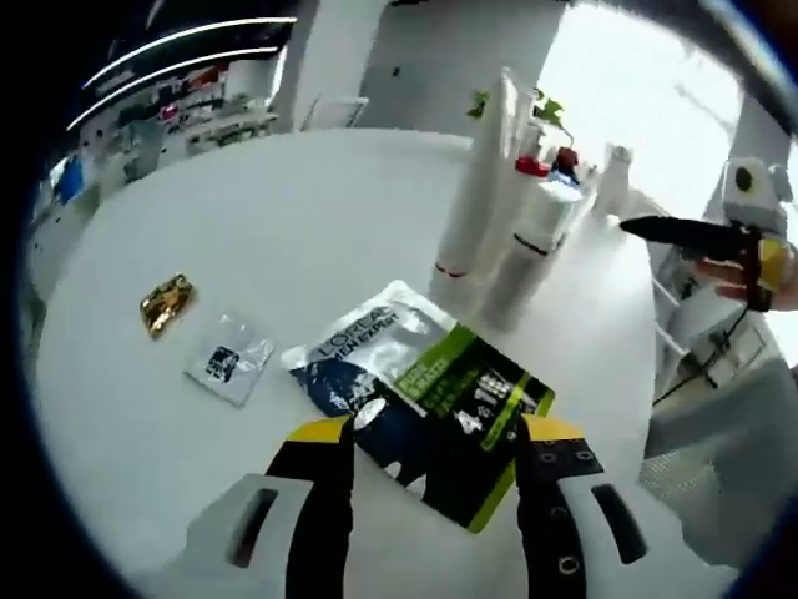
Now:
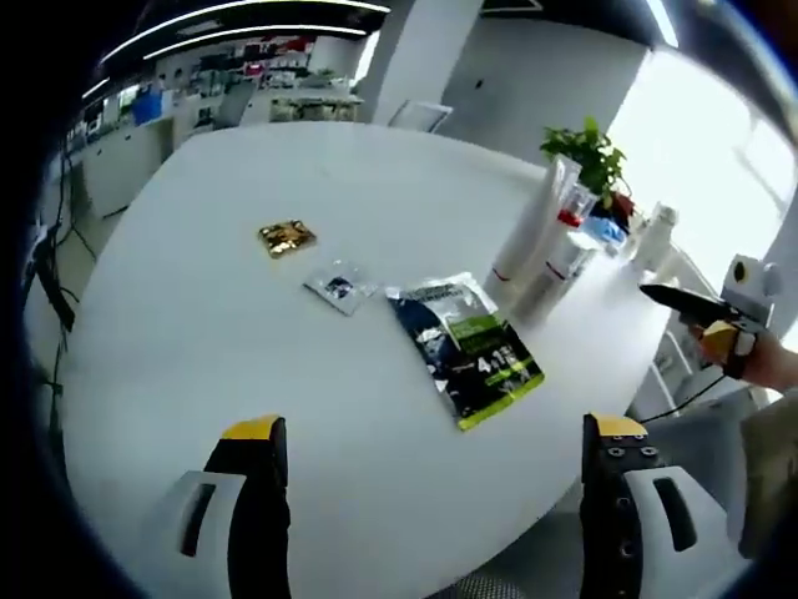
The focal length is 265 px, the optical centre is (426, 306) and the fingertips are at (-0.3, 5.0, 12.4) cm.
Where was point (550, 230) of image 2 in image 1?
[508, 188]
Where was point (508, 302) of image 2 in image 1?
[470, 305]
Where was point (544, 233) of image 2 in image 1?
[500, 196]
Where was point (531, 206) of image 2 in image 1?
[477, 162]
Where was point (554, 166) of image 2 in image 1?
[503, 93]
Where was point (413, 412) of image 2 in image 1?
[390, 545]
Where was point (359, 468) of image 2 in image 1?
out of view
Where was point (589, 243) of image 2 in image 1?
[572, 194]
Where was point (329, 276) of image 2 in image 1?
[210, 349]
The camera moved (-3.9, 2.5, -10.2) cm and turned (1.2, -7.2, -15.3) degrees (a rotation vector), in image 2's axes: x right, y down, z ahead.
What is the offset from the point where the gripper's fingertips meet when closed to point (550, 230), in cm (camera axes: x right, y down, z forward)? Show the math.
Same point in image 1: (508, 188)
Lens distortion: too large to triangulate
Depth by eye ≈ 26.1 cm
Right of the camera ≈ 13.7 cm
Down from the camera ≈ -8.4 cm
From the fingertips = (right, down, depth) − fingertips = (13.7, -8.4, 26.1) − (-0.3, 5.0, 12.4) = (14.0, -13.4, 13.7) cm
Between the fingers? no
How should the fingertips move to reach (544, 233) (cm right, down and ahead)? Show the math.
Same point in image 1: (500, 196)
Lens distortion: too large to triangulate
Depth by eye ≈ 25.8 cm
Right of the camera ≈ 12.7 cm
Down from the camera ≈ -7.8 cm
From the fingertips = (right, down, depth) − fingertips = (12.7, -7.8, 25.8) − (-0.3, 5.0, 12.4) = (13.0, -12.8, 13.4) cm
Between the fingers? no
